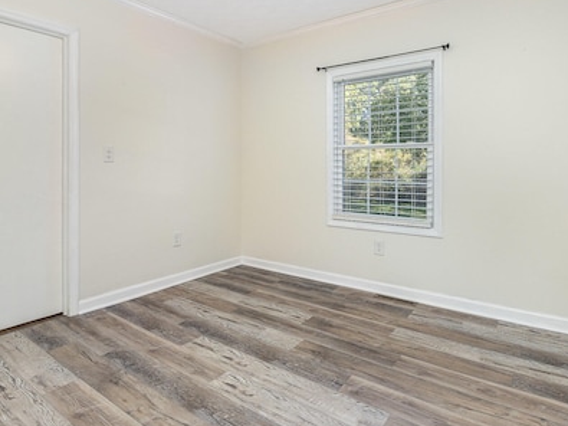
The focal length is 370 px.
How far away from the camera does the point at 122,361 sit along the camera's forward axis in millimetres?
2204

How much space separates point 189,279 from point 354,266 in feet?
5.33

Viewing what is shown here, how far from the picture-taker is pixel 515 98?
2.69m

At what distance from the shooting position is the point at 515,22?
8.62 ft

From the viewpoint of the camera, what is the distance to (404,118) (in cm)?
319

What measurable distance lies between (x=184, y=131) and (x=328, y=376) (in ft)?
8.29

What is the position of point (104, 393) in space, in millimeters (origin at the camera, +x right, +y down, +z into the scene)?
(-909, 895, 1901)

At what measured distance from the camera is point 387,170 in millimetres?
3344

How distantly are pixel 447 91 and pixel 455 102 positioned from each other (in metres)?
0.11

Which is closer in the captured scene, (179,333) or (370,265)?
(179,333)

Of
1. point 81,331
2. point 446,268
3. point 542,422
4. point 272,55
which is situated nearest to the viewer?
point 542,422

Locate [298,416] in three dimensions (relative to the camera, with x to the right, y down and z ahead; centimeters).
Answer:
(6, 92, 179)

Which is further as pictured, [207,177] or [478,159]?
[207,177]

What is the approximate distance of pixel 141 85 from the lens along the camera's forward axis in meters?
3.09

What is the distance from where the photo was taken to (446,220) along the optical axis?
3.06m

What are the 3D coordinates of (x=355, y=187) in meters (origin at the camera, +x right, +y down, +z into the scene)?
(0.68, -0.26, 3.55)

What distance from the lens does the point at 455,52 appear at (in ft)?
9.40

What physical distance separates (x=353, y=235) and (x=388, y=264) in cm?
41

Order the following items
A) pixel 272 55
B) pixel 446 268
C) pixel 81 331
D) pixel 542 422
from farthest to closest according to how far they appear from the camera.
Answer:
pixel 272 55, pixel 446 268, pixel 81 331, pixel 542 422

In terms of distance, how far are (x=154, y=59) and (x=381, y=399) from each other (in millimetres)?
3089

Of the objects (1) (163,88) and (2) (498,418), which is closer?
(2) (498,418)

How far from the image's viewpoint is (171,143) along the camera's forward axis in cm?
343

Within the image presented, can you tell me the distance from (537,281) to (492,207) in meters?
0.57
